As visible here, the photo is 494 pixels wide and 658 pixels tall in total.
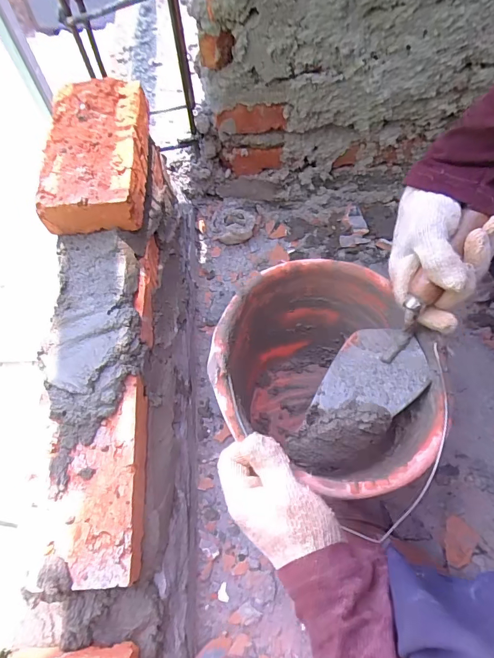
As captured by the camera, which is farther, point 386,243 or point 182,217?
point 386,243

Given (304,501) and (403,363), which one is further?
(403,363)

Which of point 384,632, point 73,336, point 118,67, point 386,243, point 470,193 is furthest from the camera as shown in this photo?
point 118,67

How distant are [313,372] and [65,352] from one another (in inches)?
12.54

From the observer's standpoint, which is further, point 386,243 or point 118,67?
point 118,67

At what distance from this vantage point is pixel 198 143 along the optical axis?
624 mm

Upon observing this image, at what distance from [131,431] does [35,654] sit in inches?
7.78

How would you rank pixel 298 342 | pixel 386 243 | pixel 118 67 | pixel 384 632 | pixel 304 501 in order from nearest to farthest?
pixel 384 632 → pixel 304 501 → pixel 298 342 → pixel 386 243 → pixel 118 67

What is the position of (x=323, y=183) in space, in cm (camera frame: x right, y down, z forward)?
(12.8, -24.3, 67.7)

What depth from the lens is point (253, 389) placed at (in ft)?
1.788

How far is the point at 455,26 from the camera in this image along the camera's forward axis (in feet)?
1.512

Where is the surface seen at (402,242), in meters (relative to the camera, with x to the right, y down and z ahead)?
(0.150, -0.083, 0.389)

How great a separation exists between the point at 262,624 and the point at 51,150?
1.923ft

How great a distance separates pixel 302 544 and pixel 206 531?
0.806 feet

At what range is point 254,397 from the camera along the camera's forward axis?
540mm

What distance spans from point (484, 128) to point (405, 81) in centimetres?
23.0

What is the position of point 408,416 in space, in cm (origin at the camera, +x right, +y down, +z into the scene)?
(16.6, 9.0, 41.7)

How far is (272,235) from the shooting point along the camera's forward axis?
692 mm

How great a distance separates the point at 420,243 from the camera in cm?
36.5

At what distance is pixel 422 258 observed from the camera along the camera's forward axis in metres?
0.371

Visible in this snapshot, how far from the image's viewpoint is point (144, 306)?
1.469 feet

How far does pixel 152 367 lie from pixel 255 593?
29.4 centimetres

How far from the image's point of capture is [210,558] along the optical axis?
0.490m
